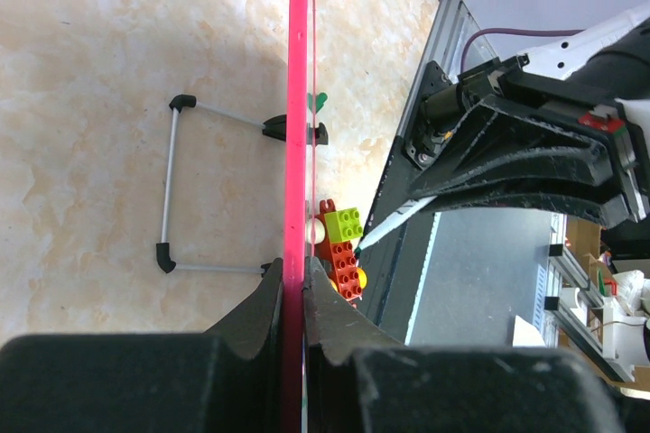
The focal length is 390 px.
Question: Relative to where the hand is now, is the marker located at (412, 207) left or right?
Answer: right

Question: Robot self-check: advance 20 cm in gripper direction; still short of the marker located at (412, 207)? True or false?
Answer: false

